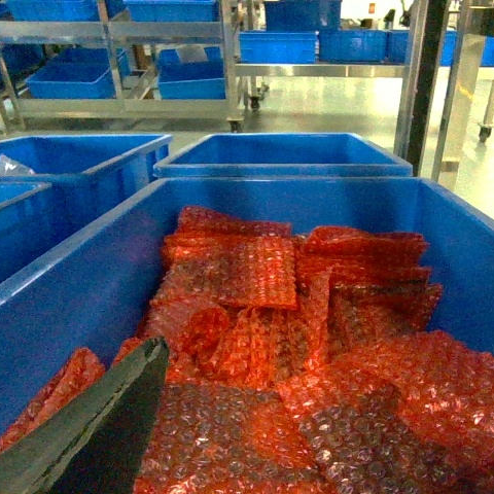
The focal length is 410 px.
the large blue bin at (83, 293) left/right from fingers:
6.6 in to the left
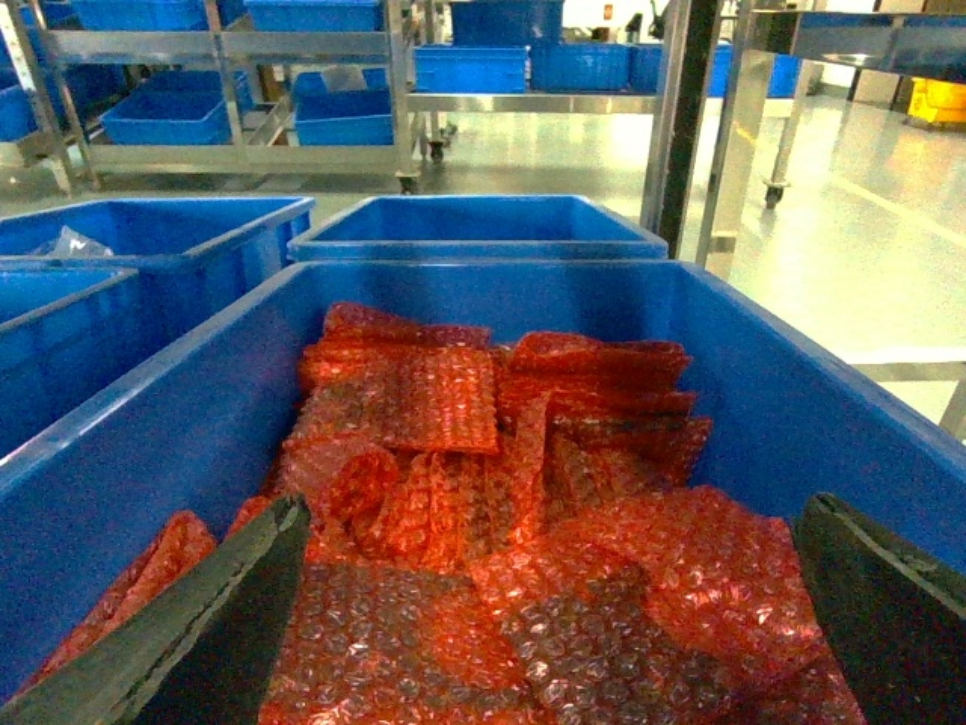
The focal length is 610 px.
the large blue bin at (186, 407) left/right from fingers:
6.6 in to the left
